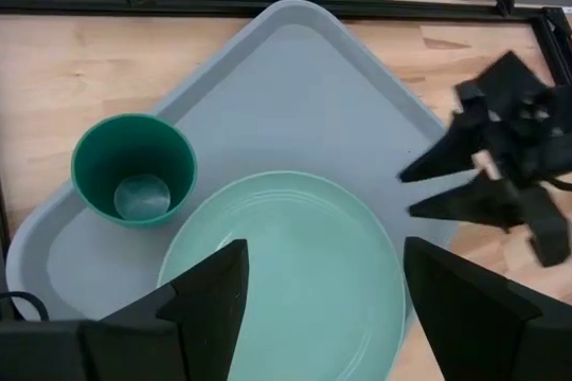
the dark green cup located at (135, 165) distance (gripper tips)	25.6 cm.
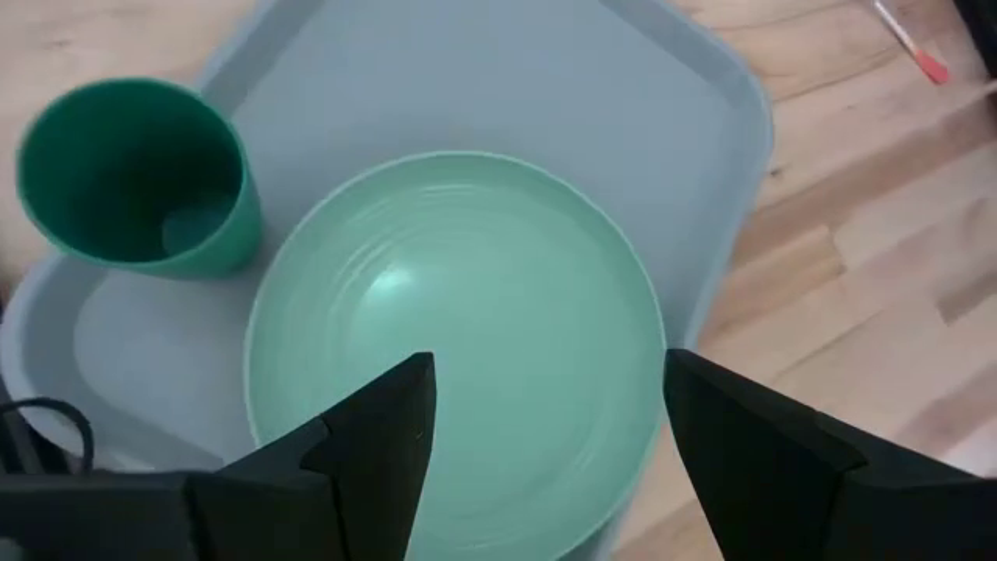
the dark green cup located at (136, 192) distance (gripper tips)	25.9 cm.
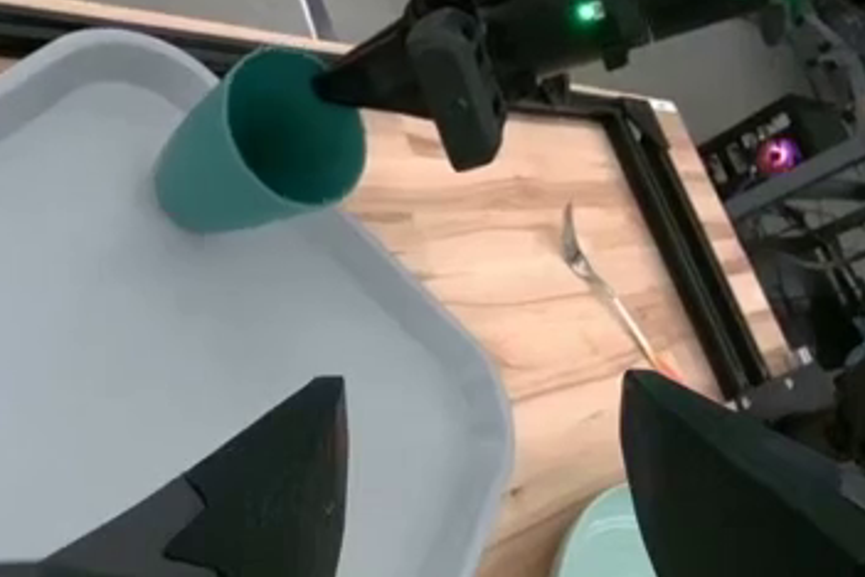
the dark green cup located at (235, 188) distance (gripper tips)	29.2 cm.
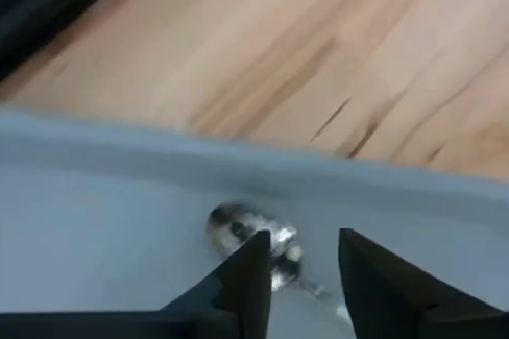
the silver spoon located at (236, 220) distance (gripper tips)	5.1 cm.
